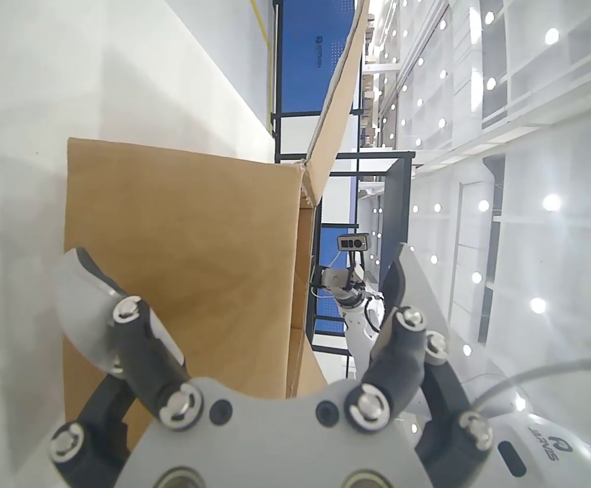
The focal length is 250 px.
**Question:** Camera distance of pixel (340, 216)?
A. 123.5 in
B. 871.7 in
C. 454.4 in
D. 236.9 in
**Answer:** A.

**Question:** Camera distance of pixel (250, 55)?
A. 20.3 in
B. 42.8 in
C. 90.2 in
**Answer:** C.

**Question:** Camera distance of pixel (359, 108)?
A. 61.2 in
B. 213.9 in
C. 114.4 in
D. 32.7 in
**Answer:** C.

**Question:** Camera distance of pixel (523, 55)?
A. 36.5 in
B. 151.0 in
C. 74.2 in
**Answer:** B.

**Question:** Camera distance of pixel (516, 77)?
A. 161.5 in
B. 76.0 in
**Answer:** A.

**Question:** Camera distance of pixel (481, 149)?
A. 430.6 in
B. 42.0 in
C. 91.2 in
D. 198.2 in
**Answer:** D.

